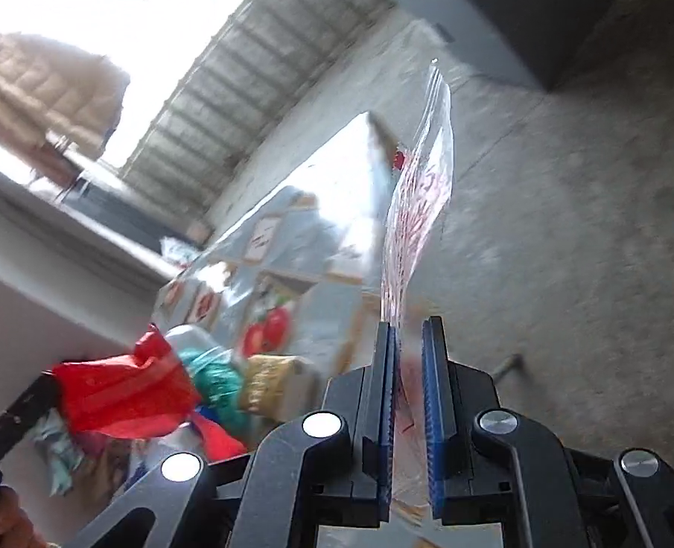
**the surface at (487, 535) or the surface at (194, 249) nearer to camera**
surface at (487, 535)

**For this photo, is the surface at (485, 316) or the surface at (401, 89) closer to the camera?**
surface at (485, 316)

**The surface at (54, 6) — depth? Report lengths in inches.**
73.5

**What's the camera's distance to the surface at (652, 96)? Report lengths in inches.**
28.2

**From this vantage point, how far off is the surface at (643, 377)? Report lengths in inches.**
22.4

